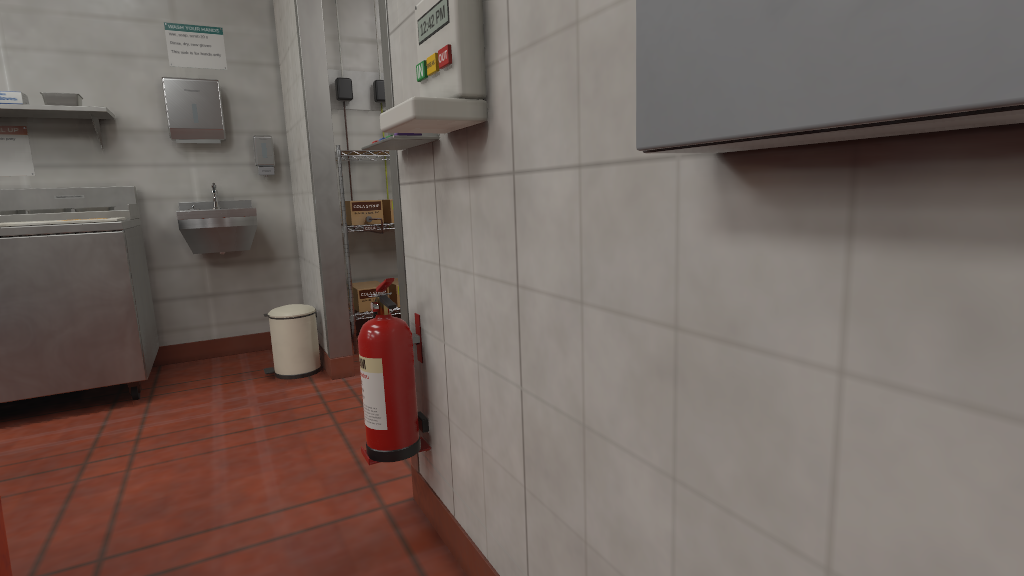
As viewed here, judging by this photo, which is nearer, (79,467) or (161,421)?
(79,467)

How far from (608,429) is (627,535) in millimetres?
154

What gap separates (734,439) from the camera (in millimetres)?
617

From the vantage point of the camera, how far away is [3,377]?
2.469m

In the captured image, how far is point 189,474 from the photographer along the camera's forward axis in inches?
80.06

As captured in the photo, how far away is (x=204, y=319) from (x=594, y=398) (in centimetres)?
335.8

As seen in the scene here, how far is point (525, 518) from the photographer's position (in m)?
1.108

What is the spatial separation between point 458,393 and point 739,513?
2.729 feet

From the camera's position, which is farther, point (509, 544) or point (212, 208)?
point (212, 208)

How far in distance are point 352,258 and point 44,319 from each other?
5.677 feet

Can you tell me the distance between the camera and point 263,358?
137.81 inches

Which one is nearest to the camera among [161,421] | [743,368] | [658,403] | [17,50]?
[743,368]

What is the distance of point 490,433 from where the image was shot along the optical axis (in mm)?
1215

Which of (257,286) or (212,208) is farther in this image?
(257,286)

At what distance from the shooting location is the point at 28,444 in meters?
2.346

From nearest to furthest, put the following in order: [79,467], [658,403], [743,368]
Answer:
[743,368] < [658,403] < [79,467]

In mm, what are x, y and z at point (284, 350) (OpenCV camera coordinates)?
(-1236, 340, 3041)

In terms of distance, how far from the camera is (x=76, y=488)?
196.2cm

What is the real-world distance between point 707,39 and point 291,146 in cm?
342.7

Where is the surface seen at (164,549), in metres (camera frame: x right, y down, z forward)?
(-0.991, 0.746, 1.596)

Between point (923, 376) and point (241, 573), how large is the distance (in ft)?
5.322

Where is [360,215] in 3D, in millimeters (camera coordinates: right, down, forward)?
(-940, -450, 3471)

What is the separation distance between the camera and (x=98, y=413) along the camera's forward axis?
8.759ft
